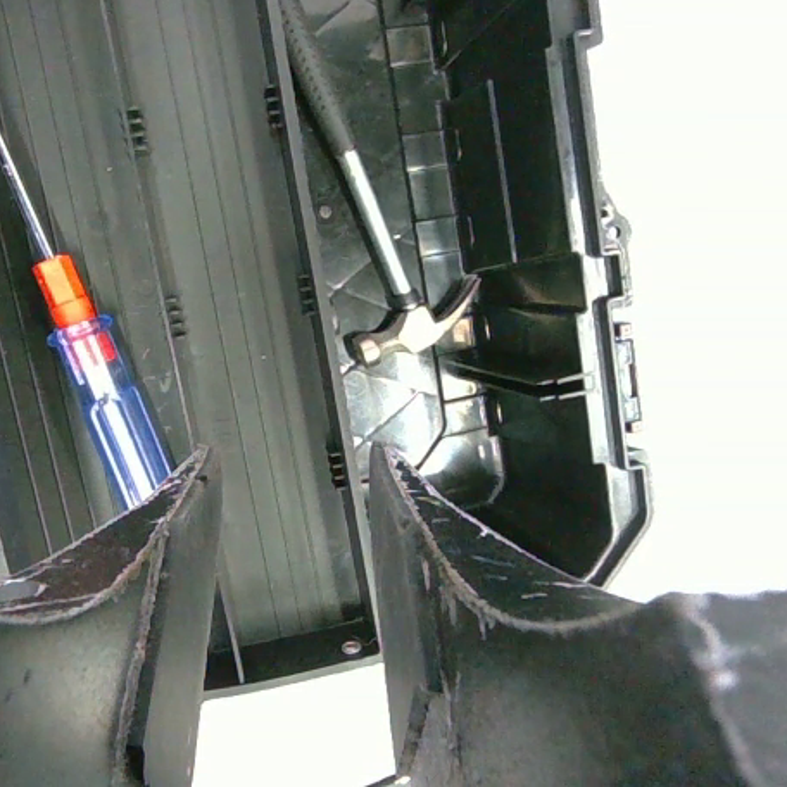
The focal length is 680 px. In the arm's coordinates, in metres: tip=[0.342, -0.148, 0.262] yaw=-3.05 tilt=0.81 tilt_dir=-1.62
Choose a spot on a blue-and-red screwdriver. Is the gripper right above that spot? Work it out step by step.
Blue-and-red screwdriver: pixel (94, 399)
Going straight down, the gripper lands at: (253, 404)
Error right in the picture: about -0.058 m
Error up in the picture: about 0.004 m
Picture right, in the arm's axes = (cos(yaw), sin(yaw)) = (cos(-3.05), sin(-3.05)) = (-0.996, -0.091)
Picture up, in the arm's axes = (-sin(yaw), cos(yaw)) = (0.091, -0.996)
Move = error right * picture right + error up * picture up = -0.058 * (-0.996, -0.091) + 0.004 * (0.091, -0.996) = (0.058, 0.001) m
New position = tip + move = (0.342, -0.148) + (0.058, 0.001) = (0.400, -0.147) m
Distance to move = sqrt(0.058^2 + 0.001^2) = 0.058 m
Lined up (within 0.02 m)? 0.058 >= 0.02, so no
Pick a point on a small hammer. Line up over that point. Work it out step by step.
Small hammer: pixel (394, 295)
Going straight down, the gripper lands at: (253, 404)
Error right in the picture: about 0.091 m
Error up in the picture: about 0.048 m
Picture right, in the arm's axes = (cos(yaw), sin(yaw)) = (cos(-3.05), sin(-3.05)) = (-0.996, -0.091)
Picture up, in the arm's axes = (-sin(yaw), cos(yaw)) = (0.091, -0.996)
Move = error right * picture right + error up * picture up = 0.091 * (-0.996, -0.091) + 0.048 * (0.091, -0.996) = (-0.086, -0.056) m
New position = tip + move = (0.342, -0.148) + (-0.086, -0.056) = (0.256, -0.204) m
Distance to move = sqrt((-0.086)^2 + (-0.056)^2) = 0.103 m
Lined up before the move (within 0.02 m)? 0.103 >= 0.02, so no
